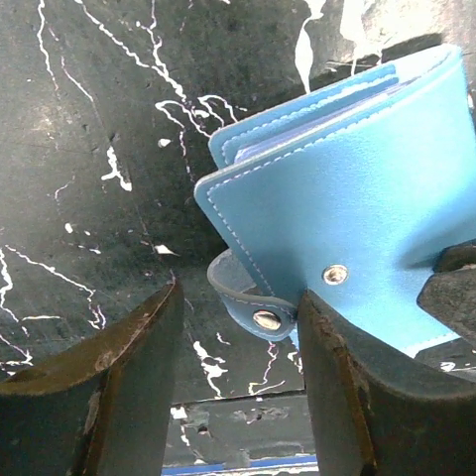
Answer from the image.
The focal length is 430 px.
[request] Should the jaws be shifted right to match up with the card holder at (343, 192)? Return a boolean.
[reply] true
[request] How far must the jaws travel forward to reach the level of the card holder at (343, 192)? Answer in metres.
[reply] 0.007 m or so.
